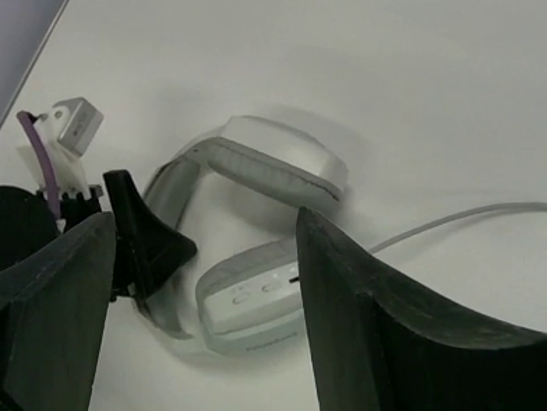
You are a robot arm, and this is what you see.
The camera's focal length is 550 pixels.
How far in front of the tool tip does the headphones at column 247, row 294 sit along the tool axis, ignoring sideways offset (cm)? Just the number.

7.7

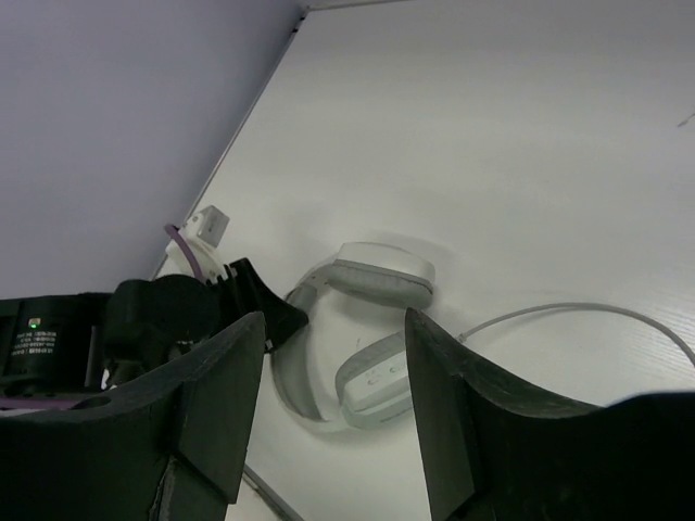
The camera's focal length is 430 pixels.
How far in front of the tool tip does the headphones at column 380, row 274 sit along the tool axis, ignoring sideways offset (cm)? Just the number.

16.8

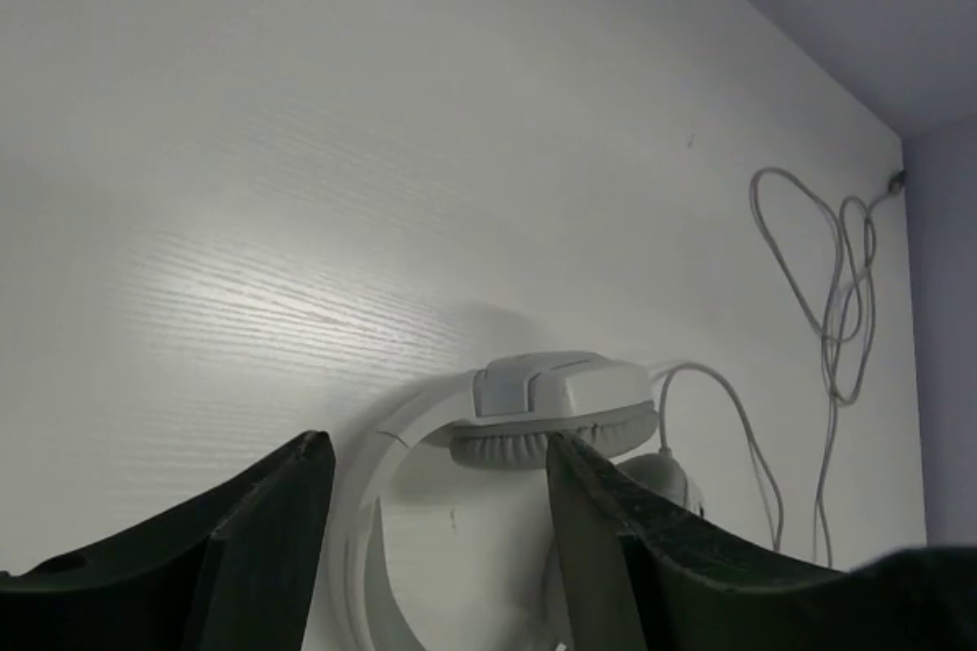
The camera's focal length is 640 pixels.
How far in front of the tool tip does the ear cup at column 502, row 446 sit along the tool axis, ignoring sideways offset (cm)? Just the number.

8.0

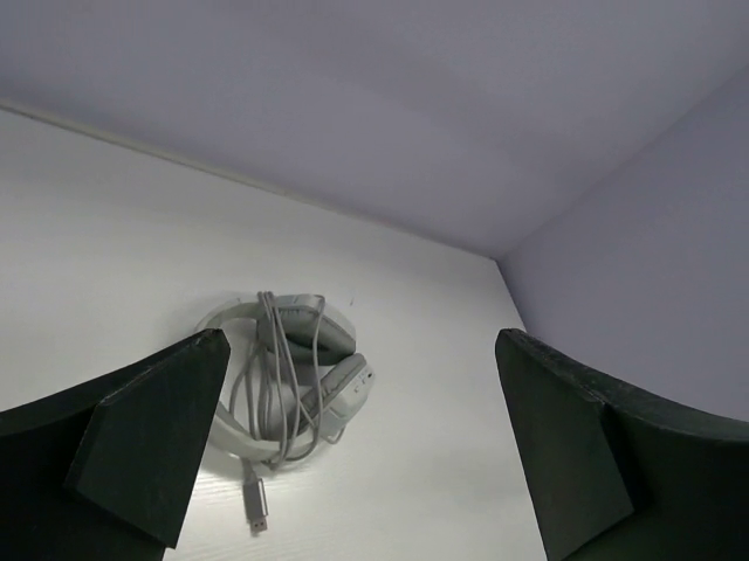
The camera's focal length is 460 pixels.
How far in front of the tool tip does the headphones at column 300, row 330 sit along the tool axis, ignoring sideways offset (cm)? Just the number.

20.1

